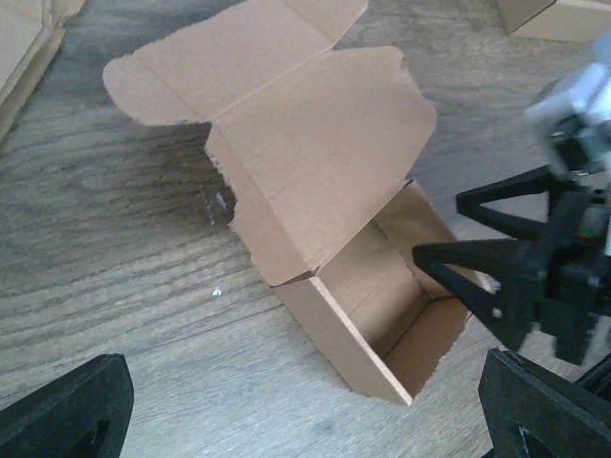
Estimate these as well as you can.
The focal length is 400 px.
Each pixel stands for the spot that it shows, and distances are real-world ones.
- Give an estimate of the distance between the spot at column 236, row 23 and the spot at column 97, row 45.
- ~103 mm
- The spot at column 97, row 45 — depth?
- ~264 mm
- Which has the lower depth value, the spot at column 150, row 113 or the spot at column 452, row 259?
- the spot at column 150, row 113
- At what distance from the camera does the spot at column 98, row 309 appear?
- ~232 mm
- Find the distance between the spot at column 590, row 192 and the camera.
- ~210 mm
- how far apart the spot at column 452, row 259 and the spot at column 98, row 309
- ~207 mm
